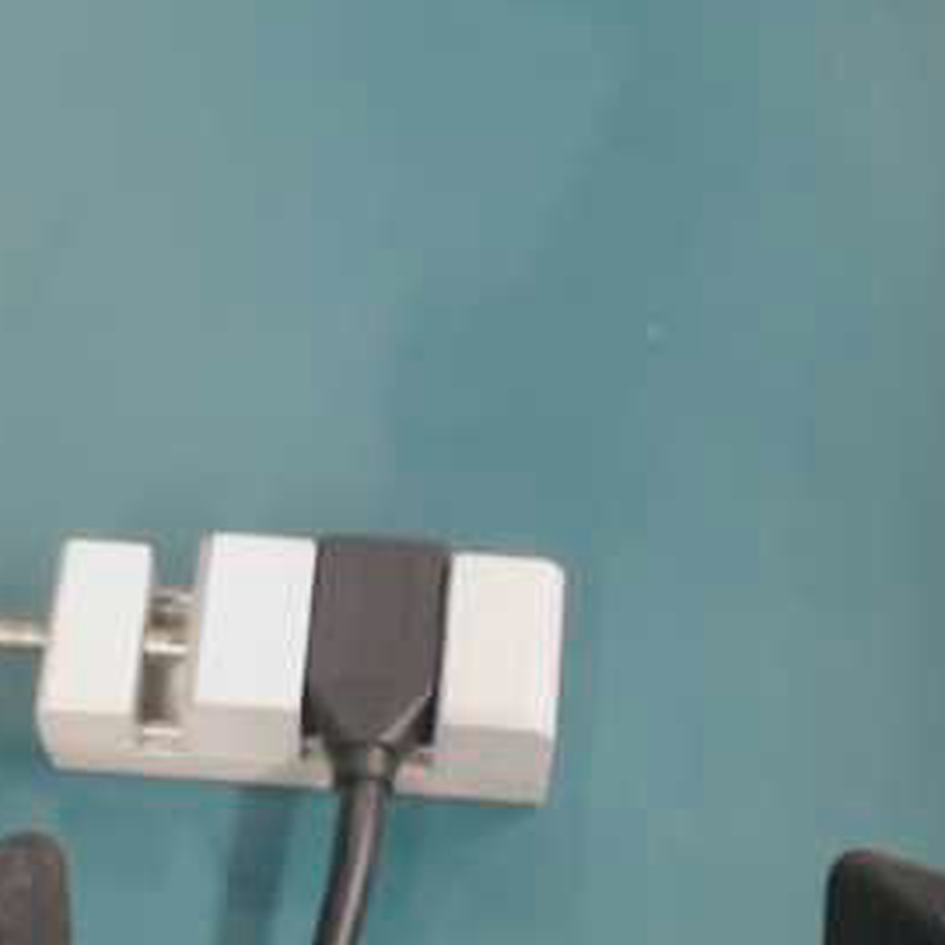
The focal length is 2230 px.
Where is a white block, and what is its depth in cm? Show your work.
Pixel: (250, 603)
Edges: (239, 762), (257, 535)
Span in the image = sqrt((257 - 239)^2 + (762 - 535)^2) = 228 px
Physical span: about 2.8 cm
Depth = focal length * physical span / span in the image = 2230 * 2.8 / 228 = 27.4 cm
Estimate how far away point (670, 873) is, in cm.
28.4
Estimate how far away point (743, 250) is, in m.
0.324
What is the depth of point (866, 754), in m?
0.291
